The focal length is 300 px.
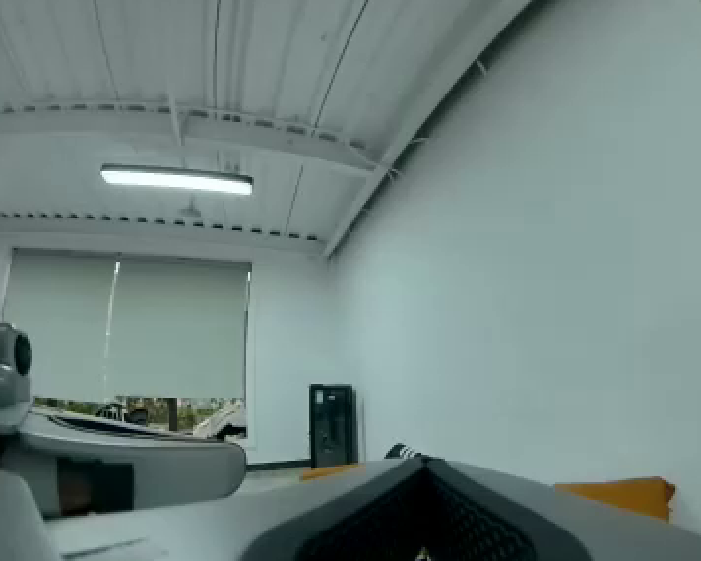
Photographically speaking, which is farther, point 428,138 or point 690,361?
point 428,138

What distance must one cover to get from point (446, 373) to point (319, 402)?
1547mm

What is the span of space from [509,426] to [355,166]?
1962 mm

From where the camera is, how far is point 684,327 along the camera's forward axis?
1.358 feet

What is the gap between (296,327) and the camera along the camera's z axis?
3.581m

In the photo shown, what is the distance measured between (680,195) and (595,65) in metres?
0.597

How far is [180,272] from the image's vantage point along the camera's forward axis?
11.839 ft

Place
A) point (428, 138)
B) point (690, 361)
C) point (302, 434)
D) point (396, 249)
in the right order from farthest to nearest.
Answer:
point (302, 434) > point (396, 249) > point (428, 138) > point (690, 361)

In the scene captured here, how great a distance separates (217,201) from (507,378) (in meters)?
3.050

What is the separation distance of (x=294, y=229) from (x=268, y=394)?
1.925m

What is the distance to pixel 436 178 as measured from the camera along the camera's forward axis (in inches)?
66.50

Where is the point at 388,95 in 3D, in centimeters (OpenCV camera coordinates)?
(18.9, -116.4, 174.6)

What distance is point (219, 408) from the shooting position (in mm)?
3281

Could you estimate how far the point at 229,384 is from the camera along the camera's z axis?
11.066ft

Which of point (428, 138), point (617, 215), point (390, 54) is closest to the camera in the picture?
point (617, 215)

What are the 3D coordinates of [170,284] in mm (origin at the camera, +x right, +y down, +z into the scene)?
(-2185, 7, 3542)

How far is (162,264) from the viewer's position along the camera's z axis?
3582 mm

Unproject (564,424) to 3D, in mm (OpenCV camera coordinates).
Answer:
(652, 449, 701)

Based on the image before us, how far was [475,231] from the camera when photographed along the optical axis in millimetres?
1282

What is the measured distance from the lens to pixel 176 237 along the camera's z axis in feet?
11.456

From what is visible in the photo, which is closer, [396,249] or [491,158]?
[491,158]

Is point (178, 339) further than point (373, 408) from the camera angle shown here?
Yes

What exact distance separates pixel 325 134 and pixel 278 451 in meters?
3.185
